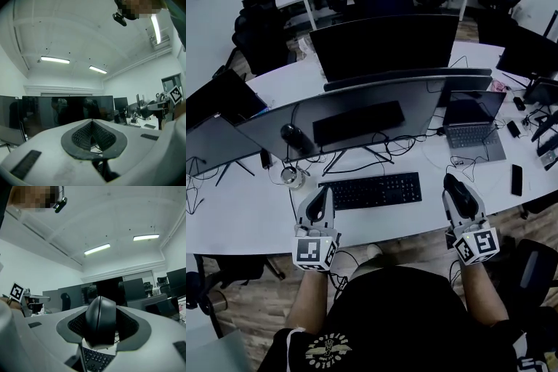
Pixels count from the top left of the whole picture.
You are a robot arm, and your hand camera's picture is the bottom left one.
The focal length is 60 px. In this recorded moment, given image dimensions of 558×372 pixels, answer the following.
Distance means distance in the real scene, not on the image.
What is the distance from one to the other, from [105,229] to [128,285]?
261.2 cm

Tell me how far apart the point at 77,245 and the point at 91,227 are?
4.112 feet

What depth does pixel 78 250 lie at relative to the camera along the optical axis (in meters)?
3.224

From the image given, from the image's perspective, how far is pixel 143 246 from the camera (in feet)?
8.473

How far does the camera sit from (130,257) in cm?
305.2

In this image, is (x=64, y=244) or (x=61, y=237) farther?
(x=64, y=244)

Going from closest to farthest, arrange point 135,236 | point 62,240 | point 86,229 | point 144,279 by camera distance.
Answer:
point 135,236 < point 86,229 < point 62,240 < point 144,279

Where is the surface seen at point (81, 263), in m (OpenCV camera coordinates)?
(-0.900, -1.140, 4.456)

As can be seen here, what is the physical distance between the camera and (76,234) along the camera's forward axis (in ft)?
7.434

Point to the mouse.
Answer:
(99,321)

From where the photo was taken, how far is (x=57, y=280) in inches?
101.33

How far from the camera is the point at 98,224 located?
6.139 feet

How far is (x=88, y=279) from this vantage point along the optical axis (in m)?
4.289

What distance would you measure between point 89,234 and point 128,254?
2522 mm

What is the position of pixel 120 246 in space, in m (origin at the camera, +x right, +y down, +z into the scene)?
(1.540, -1.871, 2.916)

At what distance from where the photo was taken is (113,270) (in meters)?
3.302

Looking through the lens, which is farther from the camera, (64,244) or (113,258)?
(113,258)

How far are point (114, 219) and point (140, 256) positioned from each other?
2530mm
